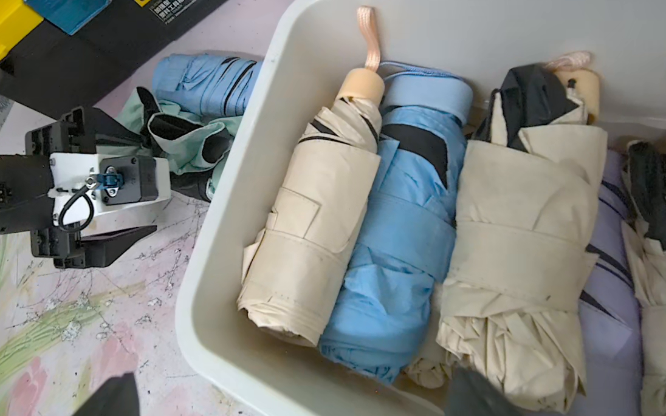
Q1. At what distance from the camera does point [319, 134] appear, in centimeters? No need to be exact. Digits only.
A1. 24

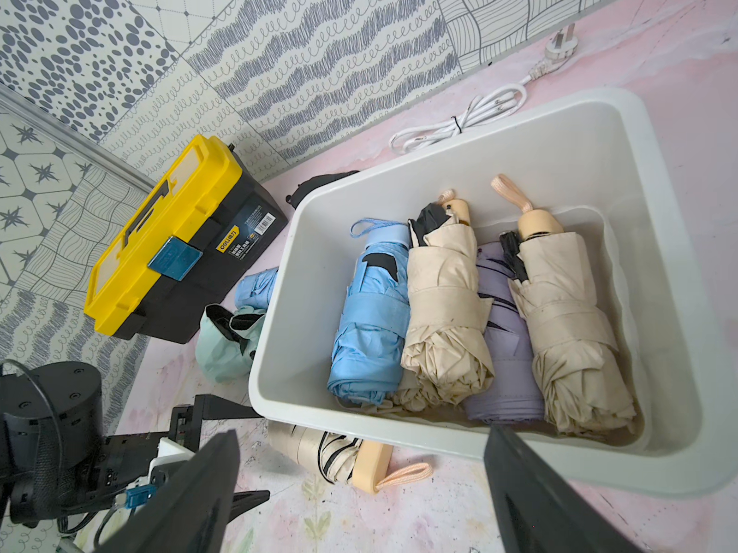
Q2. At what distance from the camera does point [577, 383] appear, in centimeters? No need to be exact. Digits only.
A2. 21

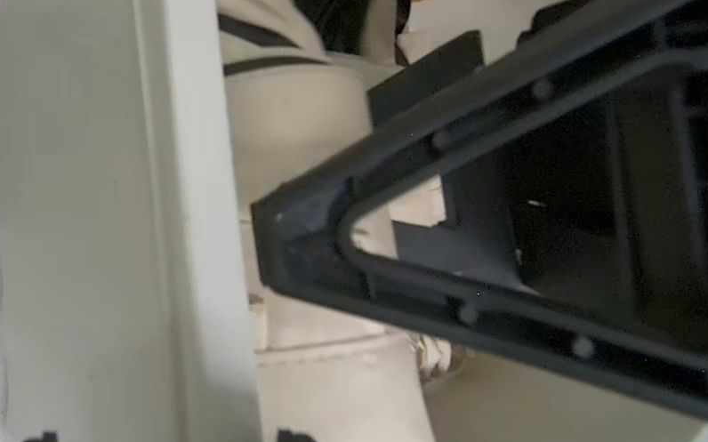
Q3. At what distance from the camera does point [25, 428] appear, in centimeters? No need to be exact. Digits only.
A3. 18

